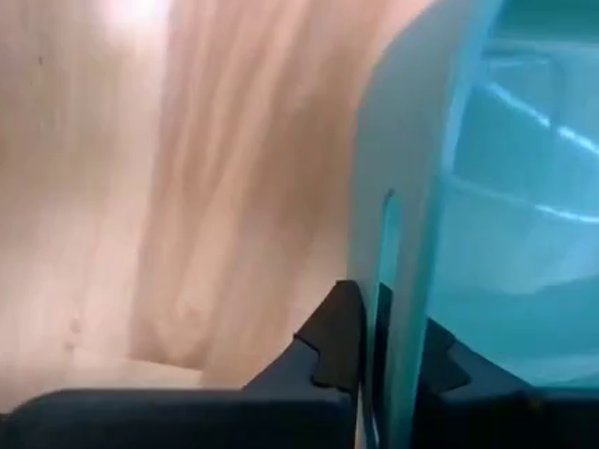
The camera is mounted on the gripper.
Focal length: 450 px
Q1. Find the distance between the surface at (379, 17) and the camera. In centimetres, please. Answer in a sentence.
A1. The camera is 14.5 cm from the surface at (379, 17).

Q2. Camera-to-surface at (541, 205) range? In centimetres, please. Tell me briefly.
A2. Close to 13.7 cm.

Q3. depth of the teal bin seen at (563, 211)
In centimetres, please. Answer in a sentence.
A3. It's about 13.8 cm away.

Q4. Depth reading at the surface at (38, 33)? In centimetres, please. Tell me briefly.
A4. Around 13.0 cm.

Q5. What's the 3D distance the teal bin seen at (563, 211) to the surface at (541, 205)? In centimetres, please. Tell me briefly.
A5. About 0.8 cm.

